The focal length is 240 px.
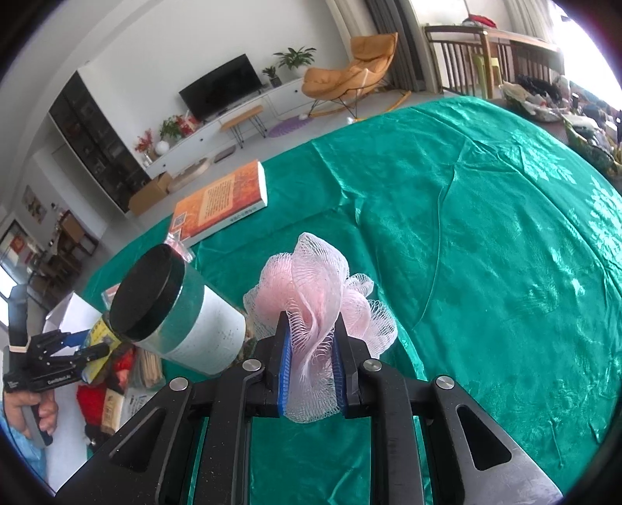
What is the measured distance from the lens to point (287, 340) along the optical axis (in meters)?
0.10

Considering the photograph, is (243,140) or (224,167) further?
(243,140)

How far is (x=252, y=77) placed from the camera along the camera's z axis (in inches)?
79.98

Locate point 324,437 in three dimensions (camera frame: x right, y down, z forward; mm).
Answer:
(13, 135, 142)

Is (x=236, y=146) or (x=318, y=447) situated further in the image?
(x=236, y=146)

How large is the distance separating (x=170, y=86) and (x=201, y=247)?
2.83m

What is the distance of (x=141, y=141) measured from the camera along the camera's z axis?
221.4 centimetres

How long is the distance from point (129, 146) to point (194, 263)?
122.43 inches

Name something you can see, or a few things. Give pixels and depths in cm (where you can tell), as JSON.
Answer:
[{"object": "pink mesh bath pouf", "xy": [315, 311]}, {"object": "green tablecloth", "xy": [486, 253], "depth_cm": 17.9}]

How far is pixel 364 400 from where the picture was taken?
6.5 cm

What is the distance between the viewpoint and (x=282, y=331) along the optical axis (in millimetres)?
100

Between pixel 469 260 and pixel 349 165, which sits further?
pixel 349 165

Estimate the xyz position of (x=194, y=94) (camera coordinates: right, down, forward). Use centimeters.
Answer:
(-127.0, -183.0, 203.1)

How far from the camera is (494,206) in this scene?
0.665 ft

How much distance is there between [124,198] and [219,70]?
2172 mm

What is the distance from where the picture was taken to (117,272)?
1.556 feet

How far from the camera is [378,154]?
0.34 meters

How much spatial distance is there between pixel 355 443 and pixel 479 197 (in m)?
0.27
